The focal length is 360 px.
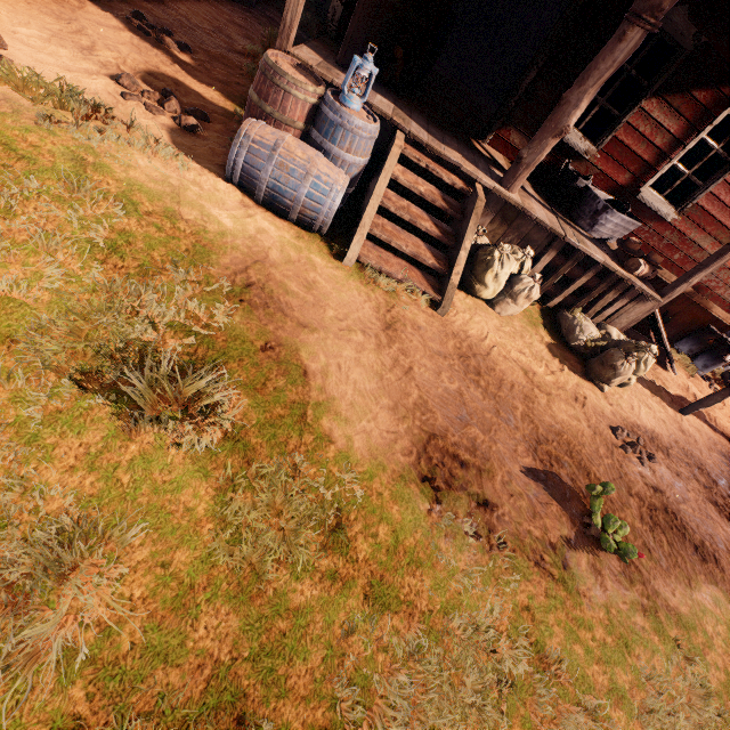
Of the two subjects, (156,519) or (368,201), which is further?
(368,201)

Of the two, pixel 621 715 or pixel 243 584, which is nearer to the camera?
pixel 243 584

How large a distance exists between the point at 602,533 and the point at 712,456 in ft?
13.4

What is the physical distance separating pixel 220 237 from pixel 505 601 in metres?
3.44

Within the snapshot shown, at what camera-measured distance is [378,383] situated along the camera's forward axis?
2.97m

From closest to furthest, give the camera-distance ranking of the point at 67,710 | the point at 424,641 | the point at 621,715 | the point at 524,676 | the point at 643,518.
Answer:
the point at 67,710 < the point at 424,641 < the point at 524,676 < the point at 621,715 < the point at 643,518

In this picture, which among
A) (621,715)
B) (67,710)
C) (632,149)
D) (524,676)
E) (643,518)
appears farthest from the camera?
(632,149)

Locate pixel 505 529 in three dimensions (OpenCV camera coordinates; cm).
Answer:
(106, 124, 274)

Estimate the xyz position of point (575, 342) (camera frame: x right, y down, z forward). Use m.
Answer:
(2.99, -0.32, 5.19)

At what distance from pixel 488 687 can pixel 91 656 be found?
2145 millimetres

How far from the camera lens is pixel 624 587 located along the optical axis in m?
3.15

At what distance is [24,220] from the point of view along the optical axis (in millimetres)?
2201

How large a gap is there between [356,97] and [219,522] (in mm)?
3931

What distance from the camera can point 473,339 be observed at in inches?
164

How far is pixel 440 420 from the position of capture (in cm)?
312

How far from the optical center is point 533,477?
10.9 ft

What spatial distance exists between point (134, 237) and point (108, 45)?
3117mm

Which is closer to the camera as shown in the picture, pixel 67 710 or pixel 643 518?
pixel 67 710

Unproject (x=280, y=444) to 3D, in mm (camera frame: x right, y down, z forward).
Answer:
(-541, 505, 2324)

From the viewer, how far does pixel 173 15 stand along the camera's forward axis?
5230 mm

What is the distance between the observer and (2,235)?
2.12 m

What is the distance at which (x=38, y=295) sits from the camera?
6.85 ft

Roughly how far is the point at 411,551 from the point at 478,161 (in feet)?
16.1
